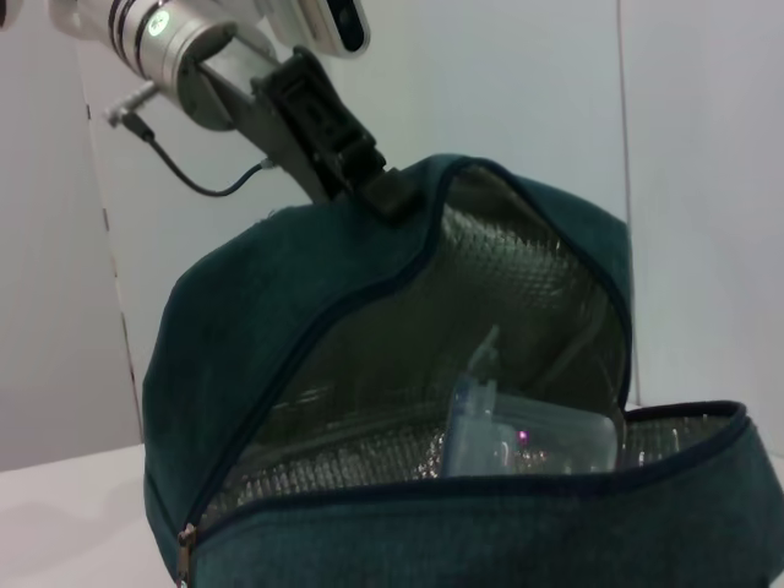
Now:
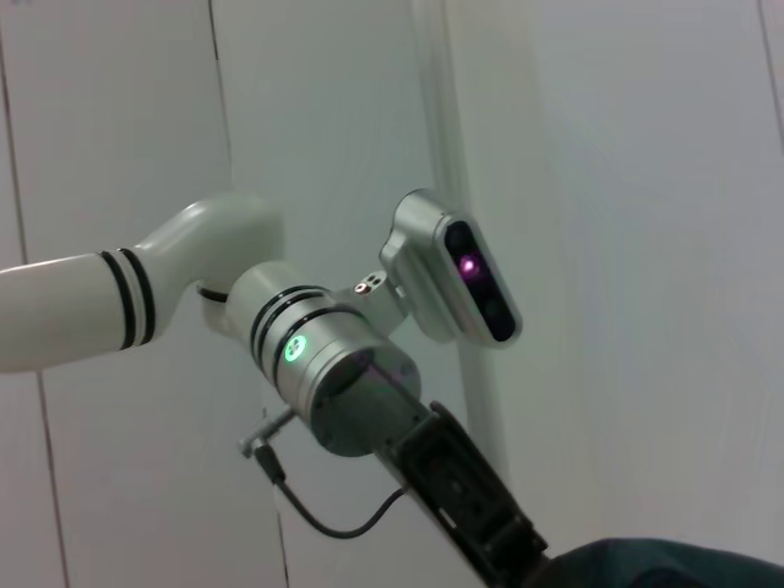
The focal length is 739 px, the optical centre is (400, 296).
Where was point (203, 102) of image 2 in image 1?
out of view
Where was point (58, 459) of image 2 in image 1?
out of view
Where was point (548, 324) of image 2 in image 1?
[393, 111]
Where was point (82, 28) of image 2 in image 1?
out of view
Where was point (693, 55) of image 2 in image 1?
out of view
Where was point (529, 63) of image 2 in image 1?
out of view
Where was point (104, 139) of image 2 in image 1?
out of view
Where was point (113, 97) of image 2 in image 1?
out of view
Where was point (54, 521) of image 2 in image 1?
out of view
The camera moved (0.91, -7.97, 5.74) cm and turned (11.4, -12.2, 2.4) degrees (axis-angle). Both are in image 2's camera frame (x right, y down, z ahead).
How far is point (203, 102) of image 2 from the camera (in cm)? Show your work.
In image 1: out of view, so can't triangulate
Depth by eye ≈ 122.6 cm
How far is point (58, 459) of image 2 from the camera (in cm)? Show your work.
In image 1: out of view, so can't triangulate
Depth by eye ≈ 130.0 cm
